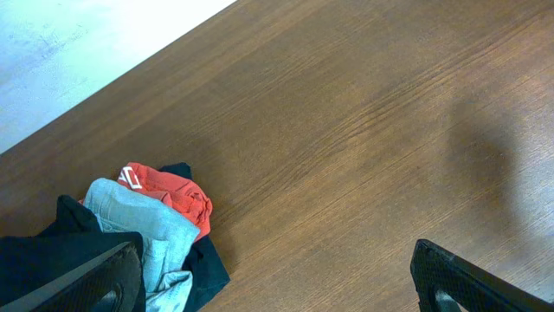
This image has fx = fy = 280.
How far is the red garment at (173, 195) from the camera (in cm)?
46.9
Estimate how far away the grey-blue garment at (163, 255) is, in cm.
36.7
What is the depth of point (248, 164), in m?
0.485
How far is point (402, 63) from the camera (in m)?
0.489
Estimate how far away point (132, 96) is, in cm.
59.0
